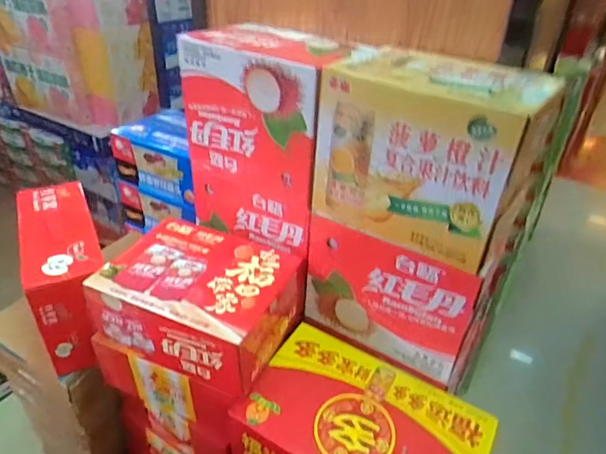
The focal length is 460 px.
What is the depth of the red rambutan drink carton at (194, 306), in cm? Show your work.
Opposite edges: (94, 272), (277, 350)
Real span ≈ 32.6 cm
Apparent span = √((277 - 94)² + (350 - 272)²) = 199 px
Depth = focal length · real span / apparent span = 460 · 32.6 / 199 = 75.4 cm
